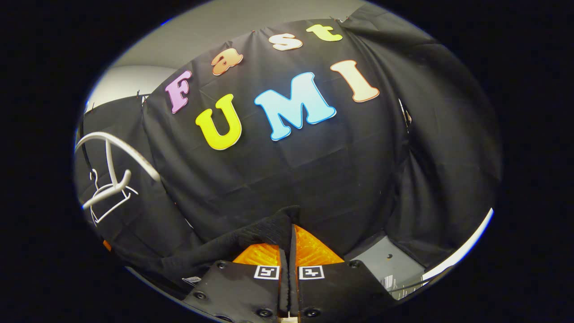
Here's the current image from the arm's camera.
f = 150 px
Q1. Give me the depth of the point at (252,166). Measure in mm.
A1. 637

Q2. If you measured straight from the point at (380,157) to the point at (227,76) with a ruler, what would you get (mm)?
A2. 923

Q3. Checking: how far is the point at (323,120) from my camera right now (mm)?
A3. 562

